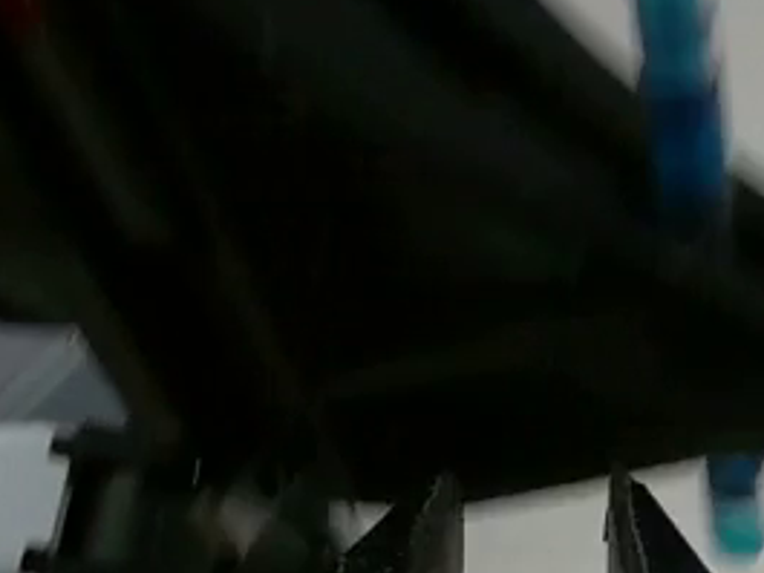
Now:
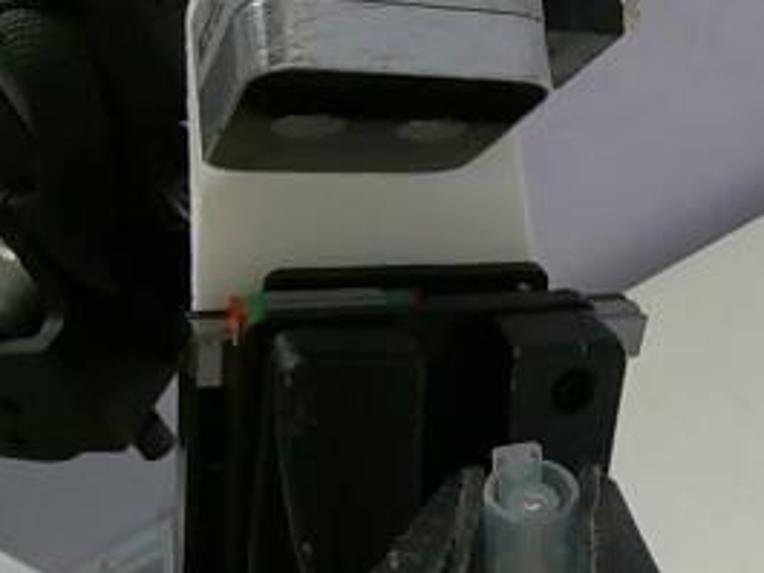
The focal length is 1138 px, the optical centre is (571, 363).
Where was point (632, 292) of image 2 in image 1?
out of view
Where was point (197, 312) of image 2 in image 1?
moved
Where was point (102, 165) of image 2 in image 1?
moved
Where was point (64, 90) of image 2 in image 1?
moved
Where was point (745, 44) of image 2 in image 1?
out of view
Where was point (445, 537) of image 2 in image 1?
on the gripper
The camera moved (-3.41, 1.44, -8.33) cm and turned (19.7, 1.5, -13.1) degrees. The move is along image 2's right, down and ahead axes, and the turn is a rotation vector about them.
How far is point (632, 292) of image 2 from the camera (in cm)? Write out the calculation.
Same point in image 1: out of view, so can't triangulate
Depth: about 81.5 cm
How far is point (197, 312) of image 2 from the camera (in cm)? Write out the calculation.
Same point in image 1: it moved, so can't triangulate
Depth: about 17.9 cm
